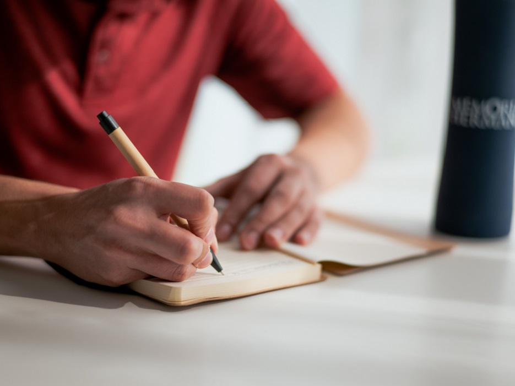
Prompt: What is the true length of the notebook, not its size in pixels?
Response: ~7.8 inches.

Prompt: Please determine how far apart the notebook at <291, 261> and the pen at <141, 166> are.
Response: ~4.3 inches.

